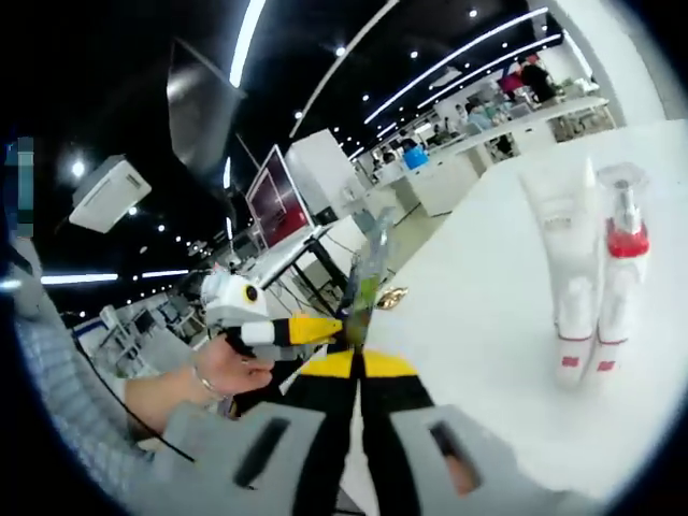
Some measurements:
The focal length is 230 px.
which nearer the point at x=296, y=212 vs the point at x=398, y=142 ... The point at x=296, y=212
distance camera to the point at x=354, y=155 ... 17.4 ft
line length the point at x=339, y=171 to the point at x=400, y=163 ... 5.3 ft
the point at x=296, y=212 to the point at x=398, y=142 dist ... 17.8 ft
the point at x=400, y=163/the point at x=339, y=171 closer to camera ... The point at x=400, y=163
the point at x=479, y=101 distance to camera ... 11.1 ft
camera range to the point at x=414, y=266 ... 1.7 ft
